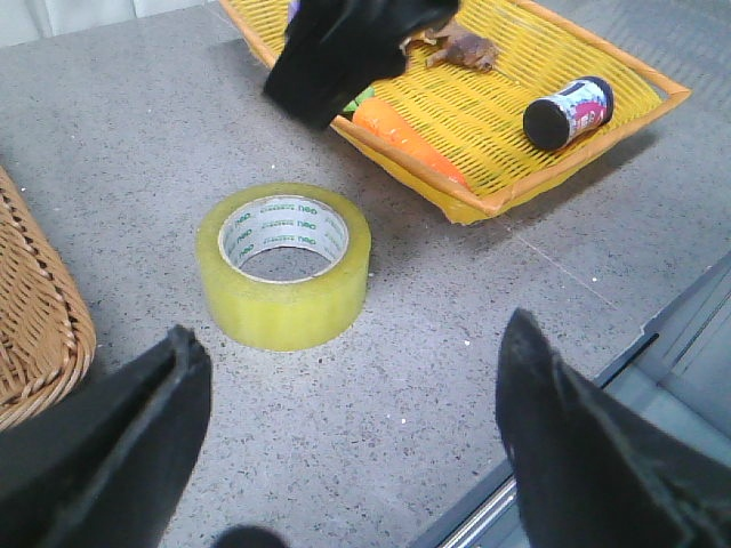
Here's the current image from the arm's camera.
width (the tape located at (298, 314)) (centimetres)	10
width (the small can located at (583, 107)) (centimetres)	4
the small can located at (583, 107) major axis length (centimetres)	9
